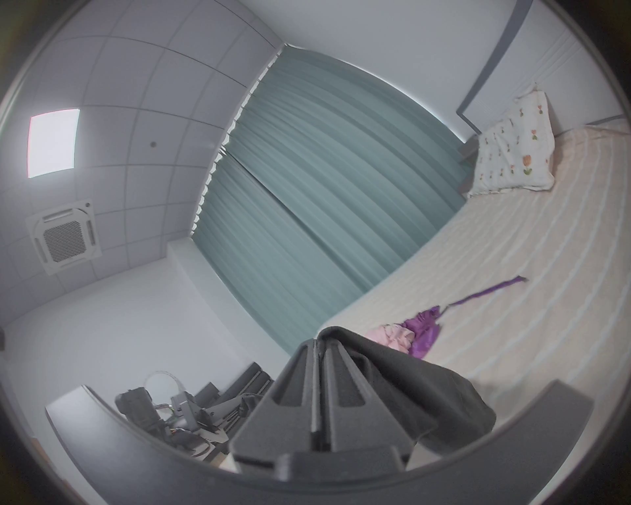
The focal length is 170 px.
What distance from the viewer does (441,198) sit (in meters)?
1.19

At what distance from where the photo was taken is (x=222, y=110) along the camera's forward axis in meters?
1.53

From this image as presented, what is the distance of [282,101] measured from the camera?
57.98 inches

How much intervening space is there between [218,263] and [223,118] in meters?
2.10

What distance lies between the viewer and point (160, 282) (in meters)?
2.17

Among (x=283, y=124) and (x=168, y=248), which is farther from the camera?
(x=168, y=248)

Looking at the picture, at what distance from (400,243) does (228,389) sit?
2.61 metres

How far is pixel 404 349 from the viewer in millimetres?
418

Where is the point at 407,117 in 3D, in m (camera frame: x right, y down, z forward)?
(0.802, -1.167, 1.118)

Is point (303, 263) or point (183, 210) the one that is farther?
point (183, 210)

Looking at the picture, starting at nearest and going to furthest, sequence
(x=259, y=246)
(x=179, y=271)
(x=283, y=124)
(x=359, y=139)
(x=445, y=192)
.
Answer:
(x=445, y=192) < (x=359, y=139) < (x=283, y=124) < (x=259, y=246) < (x=179, y=271)

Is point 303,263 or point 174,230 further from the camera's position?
point 174,230

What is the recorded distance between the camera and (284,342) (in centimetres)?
239.0

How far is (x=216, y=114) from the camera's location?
1513 millimetres

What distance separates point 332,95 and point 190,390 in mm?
3700

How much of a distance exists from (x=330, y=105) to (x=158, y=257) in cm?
347.1

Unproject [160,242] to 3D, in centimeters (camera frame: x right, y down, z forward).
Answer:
(-256.2, -17.4, 222.8)

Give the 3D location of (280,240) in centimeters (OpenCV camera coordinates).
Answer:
(-39.4, -13.8, 192.5)

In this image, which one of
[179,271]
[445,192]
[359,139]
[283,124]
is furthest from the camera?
[179,271]

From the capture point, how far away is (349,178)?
1458mm

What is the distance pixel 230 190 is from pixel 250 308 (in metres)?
1.75

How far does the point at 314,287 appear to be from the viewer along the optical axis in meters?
1.90

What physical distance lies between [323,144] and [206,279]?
2.54 meters
